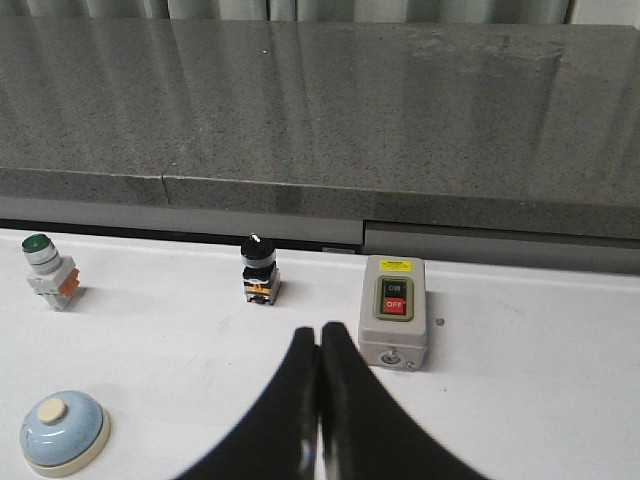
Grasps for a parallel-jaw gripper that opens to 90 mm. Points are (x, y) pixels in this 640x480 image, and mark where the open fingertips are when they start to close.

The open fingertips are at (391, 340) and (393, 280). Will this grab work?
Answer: No

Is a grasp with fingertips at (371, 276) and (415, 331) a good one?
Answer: No

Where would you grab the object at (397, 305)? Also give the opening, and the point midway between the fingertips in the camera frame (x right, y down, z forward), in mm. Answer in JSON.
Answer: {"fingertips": [[350, 310], [435, 317]], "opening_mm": 79, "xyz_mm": [72, 81, 467]}

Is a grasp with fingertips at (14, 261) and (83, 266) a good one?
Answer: Yes

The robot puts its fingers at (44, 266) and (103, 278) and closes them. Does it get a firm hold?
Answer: No

